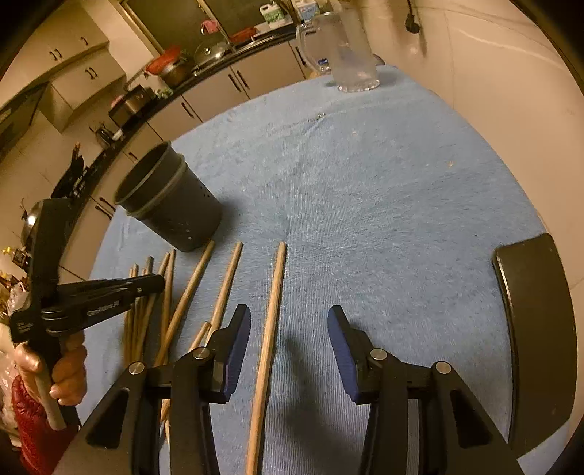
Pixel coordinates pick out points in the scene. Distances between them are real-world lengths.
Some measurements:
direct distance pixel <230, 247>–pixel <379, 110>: 10.2 in
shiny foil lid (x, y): can't see any shiny foil lid
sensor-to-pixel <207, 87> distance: 40.7 in
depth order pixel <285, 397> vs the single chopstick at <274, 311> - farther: the single chopstick at <274, 311>
